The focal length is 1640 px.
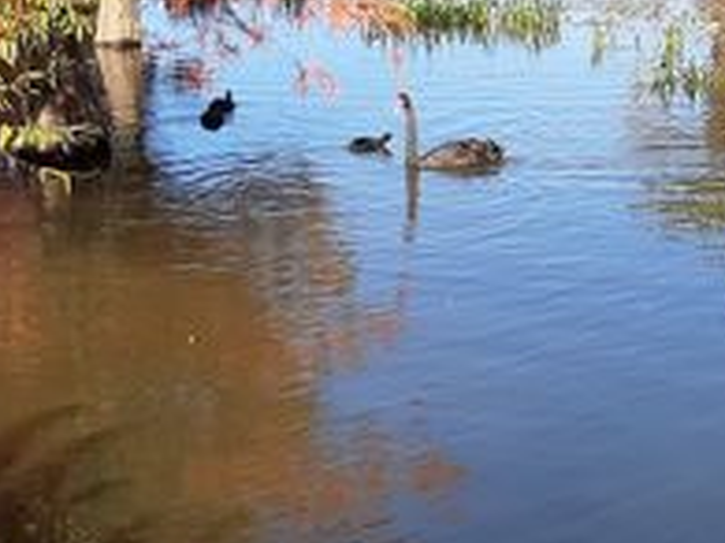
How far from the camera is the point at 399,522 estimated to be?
970 cm

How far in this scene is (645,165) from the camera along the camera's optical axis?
18.4m

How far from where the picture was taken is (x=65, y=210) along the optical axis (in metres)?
17.3

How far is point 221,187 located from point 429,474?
8523 millimetres

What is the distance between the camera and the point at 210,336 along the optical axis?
43.6 feet

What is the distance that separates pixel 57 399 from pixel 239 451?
5.57 ft

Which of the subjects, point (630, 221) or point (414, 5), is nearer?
point (630, 221)

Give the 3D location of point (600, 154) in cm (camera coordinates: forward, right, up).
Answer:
(1902, 276, 136)

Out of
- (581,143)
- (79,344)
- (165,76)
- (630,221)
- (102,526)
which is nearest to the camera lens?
(102,526)

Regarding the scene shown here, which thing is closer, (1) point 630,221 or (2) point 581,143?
(1) point 630,221

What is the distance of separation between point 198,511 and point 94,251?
6.25 meters

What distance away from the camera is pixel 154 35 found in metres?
29.0

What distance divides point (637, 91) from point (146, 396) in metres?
12.6

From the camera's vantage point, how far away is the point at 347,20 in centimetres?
1856

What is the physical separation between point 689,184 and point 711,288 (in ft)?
12.6

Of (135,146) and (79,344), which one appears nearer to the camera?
(79,344)

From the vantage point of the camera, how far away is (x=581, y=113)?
842 inches

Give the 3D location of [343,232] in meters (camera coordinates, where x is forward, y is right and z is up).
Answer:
(16.29, -0.17, 0.38)

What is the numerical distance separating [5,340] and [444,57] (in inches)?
552

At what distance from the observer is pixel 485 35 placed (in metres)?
27.7

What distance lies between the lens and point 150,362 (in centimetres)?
1269

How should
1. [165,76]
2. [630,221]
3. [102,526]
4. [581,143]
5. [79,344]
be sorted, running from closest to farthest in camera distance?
[102,526], [79,344], [630,221], [581,143], [165,76]

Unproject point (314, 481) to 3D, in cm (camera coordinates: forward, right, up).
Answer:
(1034, -28, -128)
